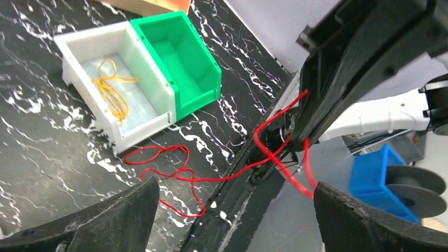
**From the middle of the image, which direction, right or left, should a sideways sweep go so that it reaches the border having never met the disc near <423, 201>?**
left

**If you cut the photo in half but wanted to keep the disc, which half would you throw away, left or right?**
left

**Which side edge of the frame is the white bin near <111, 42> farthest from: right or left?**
right

